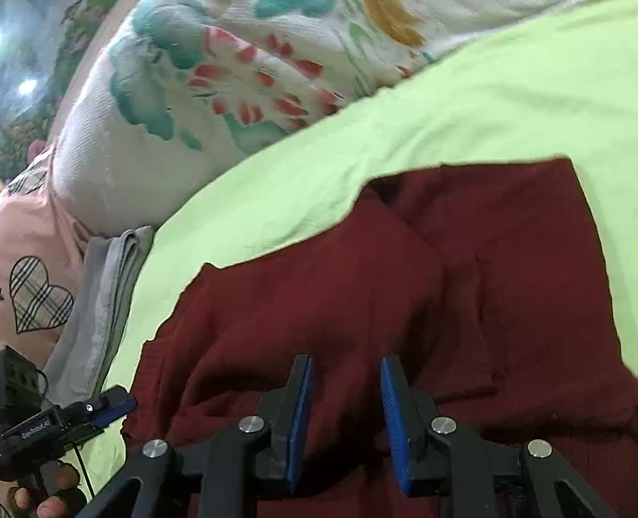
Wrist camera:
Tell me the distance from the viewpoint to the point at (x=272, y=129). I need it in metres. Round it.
0.49m.
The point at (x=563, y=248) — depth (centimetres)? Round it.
14cm.
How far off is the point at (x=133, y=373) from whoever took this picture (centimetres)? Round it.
43cm.
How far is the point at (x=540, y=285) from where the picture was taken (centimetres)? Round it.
14cm.
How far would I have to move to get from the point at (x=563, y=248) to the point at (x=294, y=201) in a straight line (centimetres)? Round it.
30cm.
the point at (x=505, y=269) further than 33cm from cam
Nope.
